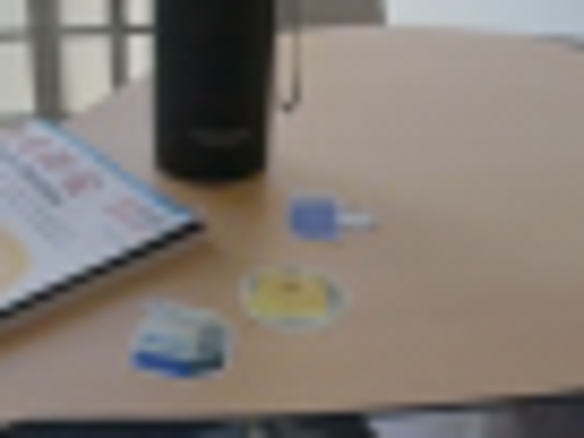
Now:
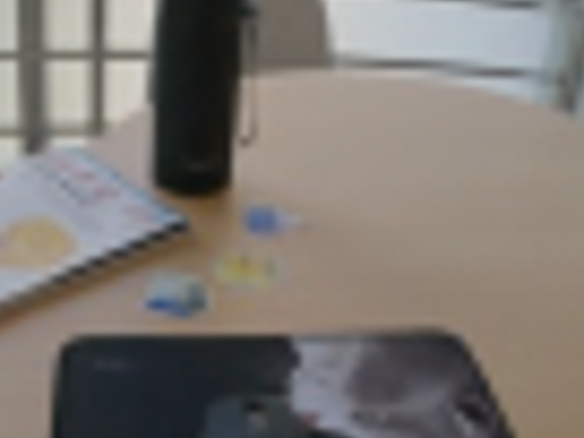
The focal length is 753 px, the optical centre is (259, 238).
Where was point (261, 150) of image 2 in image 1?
[308, 118]
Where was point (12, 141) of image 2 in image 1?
[27, 132]
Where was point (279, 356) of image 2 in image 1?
out of view
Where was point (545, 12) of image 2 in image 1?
out of view
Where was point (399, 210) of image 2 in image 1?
[508, 198]
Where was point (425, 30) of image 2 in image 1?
out of view
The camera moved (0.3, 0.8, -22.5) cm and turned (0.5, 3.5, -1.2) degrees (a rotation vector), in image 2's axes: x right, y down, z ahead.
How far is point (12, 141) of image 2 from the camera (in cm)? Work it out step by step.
Same point in image 1: (27, 132)
Lens distortion: too large to triangulate
Depth ≈ 192.9 cm
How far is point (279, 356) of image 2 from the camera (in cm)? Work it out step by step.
Same point in image 1: out of view, so can't triangulate
Depth ≈ 53.0 cm
